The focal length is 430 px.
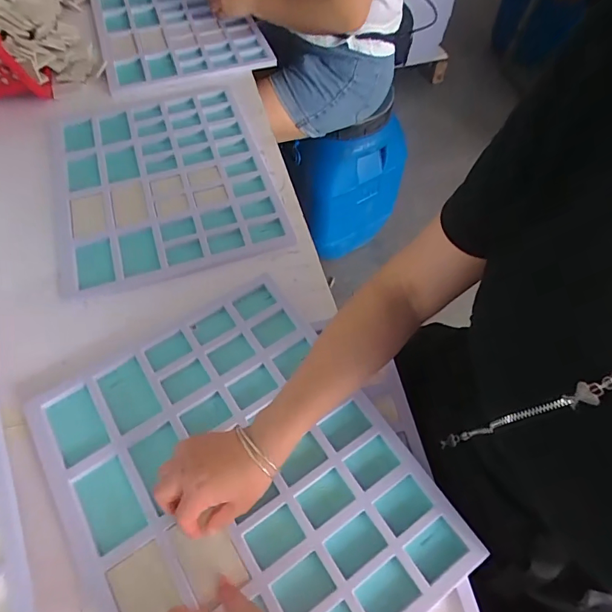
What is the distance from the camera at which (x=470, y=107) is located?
6.132ft

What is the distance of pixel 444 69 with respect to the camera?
1.914 meters

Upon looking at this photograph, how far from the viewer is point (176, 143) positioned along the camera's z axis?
75.1cm

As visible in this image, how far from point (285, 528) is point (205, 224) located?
0.435m

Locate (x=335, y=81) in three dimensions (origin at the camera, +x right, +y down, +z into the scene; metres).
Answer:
(0.067, -0.504, 0.959)

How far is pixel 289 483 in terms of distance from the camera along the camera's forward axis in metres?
0.469

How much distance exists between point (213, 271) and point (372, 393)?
0.935 ft

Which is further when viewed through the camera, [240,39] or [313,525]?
[240,39]

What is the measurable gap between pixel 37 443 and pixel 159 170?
457 mm

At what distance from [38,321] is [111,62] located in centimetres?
59.4

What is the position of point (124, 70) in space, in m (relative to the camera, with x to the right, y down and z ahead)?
(-0.374, -0.484, 0.877)

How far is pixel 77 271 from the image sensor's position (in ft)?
2.028

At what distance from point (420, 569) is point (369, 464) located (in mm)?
112

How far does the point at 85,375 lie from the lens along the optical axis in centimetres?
54.1

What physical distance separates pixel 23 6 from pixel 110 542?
101.1 cm

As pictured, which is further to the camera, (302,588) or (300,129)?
(300,129)

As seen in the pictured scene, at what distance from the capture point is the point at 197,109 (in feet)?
2.636

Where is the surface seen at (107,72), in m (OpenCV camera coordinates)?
(-0.403, -0.474, 0.865)

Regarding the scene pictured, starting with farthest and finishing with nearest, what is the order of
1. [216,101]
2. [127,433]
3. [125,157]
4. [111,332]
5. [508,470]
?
1. [216,101]
2. [125,157]
3. [111,332]
4. [127,433]
5. [508,470]

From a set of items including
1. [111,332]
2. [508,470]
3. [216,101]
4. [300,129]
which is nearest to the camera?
[508,470]

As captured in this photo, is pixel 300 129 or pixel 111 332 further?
pixel 300 129

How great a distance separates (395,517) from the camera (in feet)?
1.486

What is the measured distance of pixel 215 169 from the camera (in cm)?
73.3
